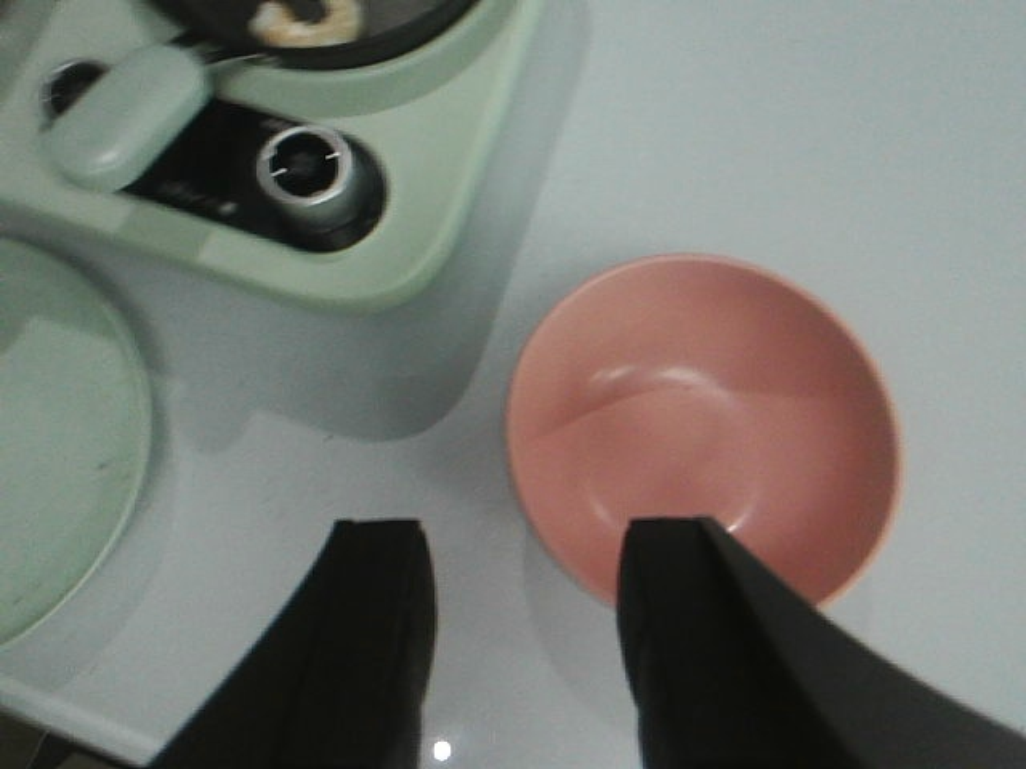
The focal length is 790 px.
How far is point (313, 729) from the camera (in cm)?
7.3
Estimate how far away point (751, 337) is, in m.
0.297
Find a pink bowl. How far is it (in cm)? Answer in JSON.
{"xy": [690, 385], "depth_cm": 31.7}
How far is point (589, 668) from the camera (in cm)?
31.3
